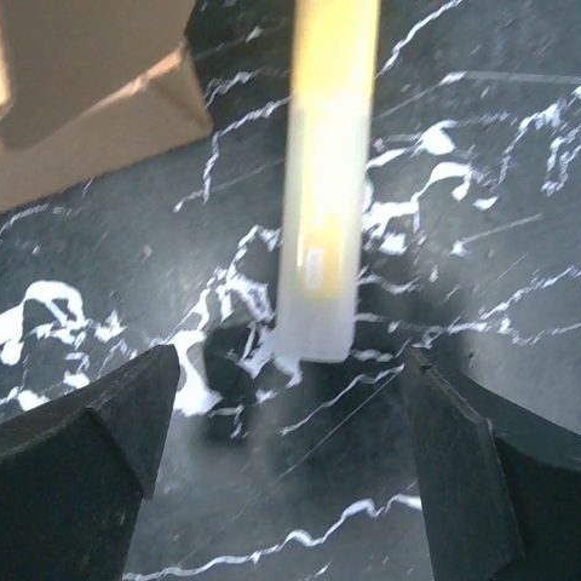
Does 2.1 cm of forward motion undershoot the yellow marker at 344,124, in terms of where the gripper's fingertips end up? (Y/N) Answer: Y.
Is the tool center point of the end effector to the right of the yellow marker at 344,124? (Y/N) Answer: N.
